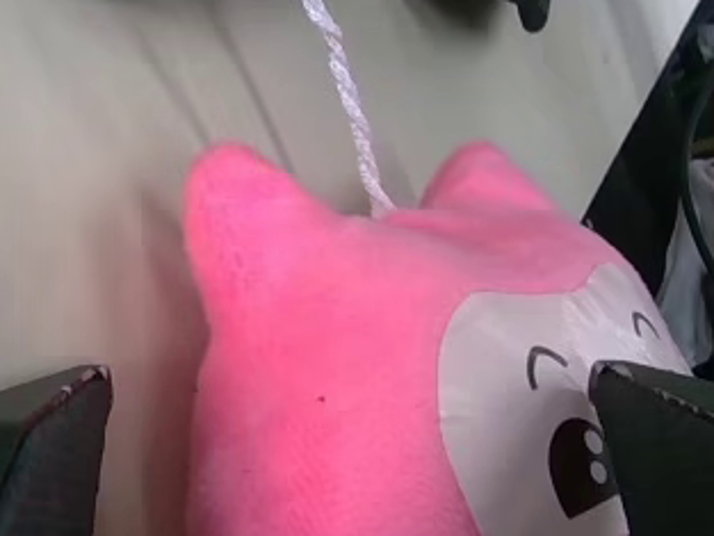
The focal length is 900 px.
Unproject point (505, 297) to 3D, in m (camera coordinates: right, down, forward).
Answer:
(0.018, 0.004, 0.112)

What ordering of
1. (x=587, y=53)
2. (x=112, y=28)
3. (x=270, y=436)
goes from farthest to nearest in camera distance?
(x=587, y=53)
(x=112, y=28)
(x=270, y=436)

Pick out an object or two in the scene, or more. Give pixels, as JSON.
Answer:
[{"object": "white cord", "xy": [336, 58]}]

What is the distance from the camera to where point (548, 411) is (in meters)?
0.105

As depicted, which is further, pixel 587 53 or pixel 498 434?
pixel 587 53

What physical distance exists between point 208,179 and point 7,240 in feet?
0.084

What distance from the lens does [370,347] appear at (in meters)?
0.099

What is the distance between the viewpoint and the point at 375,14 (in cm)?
21.1

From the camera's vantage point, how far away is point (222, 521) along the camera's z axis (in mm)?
95

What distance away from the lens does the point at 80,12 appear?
0.411 feet

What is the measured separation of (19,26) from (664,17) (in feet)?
1.372

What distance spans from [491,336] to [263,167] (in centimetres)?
3.5

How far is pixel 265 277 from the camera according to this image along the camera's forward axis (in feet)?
0.347

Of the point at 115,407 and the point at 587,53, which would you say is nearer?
the point at 115,407

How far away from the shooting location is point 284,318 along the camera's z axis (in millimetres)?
102

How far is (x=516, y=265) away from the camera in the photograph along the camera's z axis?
12.2cm

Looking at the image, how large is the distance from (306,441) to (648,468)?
0.115 feet

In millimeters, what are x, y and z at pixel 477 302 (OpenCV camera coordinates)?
(14, 4, 107)
